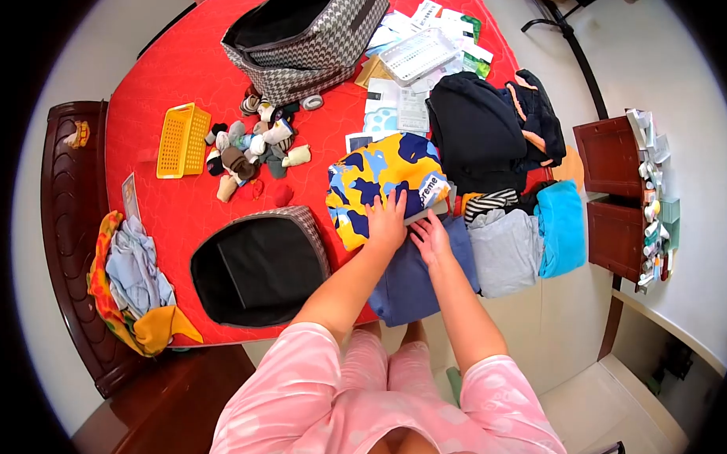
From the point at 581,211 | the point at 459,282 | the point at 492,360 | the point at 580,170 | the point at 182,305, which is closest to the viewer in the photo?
the point at 492,360

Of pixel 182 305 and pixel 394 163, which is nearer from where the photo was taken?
pixel 394 163

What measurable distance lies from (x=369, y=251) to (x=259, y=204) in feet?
1.605

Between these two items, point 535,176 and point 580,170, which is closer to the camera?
point 535,176

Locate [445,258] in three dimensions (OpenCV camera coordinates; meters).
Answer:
(0.164, 0.063, 0.462)

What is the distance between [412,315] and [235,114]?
88.0 centimetres

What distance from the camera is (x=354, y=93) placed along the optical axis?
68.3 cm

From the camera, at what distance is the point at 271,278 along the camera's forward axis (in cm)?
78.2

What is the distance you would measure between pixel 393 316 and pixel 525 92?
0.733 meters

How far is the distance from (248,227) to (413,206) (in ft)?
1.860

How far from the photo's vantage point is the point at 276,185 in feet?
2.445

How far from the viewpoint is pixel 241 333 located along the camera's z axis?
2.830ft

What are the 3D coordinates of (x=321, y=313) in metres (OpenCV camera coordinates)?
(-0.066, 0.134, 0.355)

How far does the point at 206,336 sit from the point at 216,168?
0.780 metres

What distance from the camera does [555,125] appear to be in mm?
483

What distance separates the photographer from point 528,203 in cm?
62.3

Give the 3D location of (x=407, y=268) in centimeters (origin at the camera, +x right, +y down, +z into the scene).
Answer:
(11.0, 10.4, 59.2)

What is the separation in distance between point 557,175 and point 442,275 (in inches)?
29.88

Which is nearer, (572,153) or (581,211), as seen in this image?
(581,211)

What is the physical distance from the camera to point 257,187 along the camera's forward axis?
2.413 feet

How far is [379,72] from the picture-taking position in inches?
25.62

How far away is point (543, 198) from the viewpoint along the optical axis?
1.908 feet

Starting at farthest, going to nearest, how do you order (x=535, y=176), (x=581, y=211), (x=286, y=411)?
(x=535, y=176), (x=581, y=211), (x=286, y=411)
